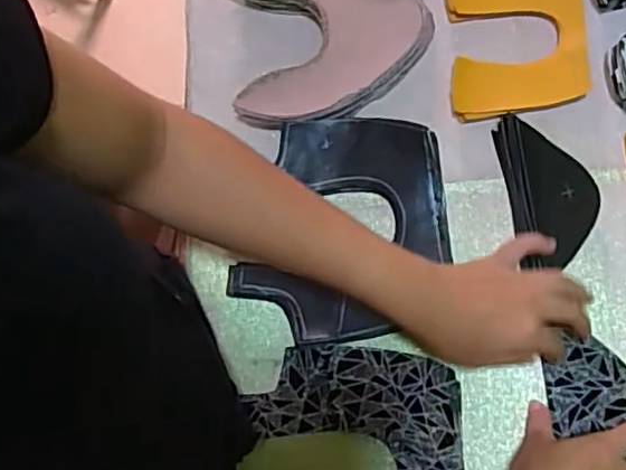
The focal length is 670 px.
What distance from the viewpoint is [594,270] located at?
1.782 ft

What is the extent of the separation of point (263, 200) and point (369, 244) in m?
0.075

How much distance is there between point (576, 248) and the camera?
53.8 centimetres

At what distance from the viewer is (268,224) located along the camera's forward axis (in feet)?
1.409

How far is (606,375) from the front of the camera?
527 mm

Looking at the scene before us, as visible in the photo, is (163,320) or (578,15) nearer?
(163,320)

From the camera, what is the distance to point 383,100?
0.616 meters

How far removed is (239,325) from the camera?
588 mm

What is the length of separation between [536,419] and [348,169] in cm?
25.1

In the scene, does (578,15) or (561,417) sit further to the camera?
(578,15)

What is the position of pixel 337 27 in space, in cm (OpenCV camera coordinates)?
(2.3, -18.6, 58.4)

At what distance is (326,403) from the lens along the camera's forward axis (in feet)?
1.796

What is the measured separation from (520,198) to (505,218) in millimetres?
27

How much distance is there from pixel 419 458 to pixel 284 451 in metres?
0.117

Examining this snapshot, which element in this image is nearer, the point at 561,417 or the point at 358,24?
the point at 561,417

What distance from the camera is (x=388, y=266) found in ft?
1.446

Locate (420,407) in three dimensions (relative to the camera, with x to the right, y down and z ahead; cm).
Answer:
(8.6, 13.2, 52.9)

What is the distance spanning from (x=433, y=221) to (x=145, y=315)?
0.230 m

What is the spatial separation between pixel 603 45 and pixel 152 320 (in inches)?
18.60

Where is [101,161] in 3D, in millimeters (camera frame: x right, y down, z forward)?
(-103, -38, 350)

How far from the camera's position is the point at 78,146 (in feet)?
1.097
